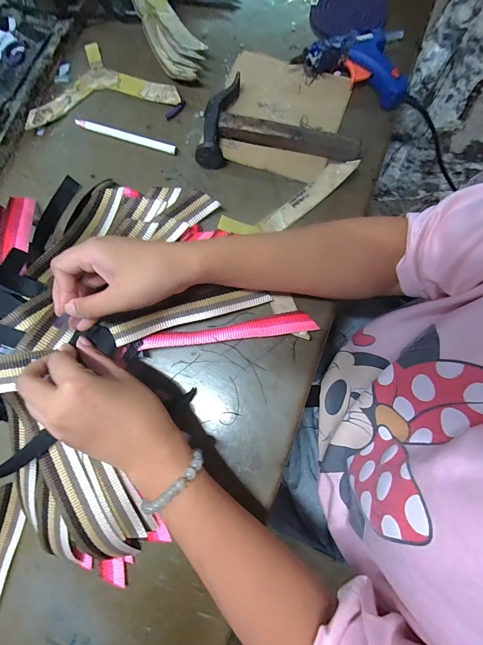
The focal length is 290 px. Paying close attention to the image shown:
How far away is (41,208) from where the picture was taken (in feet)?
1.17

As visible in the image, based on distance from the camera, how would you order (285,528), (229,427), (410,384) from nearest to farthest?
1. (410,384)
2. (229,427)
3. (285,528)

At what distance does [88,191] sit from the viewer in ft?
1.16

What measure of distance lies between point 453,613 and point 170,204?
1.284ft

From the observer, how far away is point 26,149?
374mm

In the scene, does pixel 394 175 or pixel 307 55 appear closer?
pixel 307 55

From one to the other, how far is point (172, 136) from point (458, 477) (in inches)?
17.22

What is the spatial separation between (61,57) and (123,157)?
18.2 centimetres

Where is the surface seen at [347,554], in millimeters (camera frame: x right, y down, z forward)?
(113, 250, 312)

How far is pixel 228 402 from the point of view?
0.998ft

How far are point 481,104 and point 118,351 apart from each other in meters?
0.49

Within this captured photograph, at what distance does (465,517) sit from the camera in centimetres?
17.2

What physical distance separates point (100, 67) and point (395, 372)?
526 mm

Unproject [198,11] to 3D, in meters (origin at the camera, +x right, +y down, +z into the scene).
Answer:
(-0.061, -0.423, 0.417)

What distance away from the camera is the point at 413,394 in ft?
0.84

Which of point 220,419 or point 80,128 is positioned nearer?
point 220,419

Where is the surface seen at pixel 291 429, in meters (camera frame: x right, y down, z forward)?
(0.050, 0.111, 0.301)

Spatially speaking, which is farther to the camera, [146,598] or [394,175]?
[394,175]

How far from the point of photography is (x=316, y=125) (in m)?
0.38

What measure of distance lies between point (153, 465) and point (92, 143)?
1.279ft

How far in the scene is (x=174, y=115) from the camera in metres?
0.38

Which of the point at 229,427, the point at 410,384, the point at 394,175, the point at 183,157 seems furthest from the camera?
the point at 394,175

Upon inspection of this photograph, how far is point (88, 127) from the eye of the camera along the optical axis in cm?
37.4
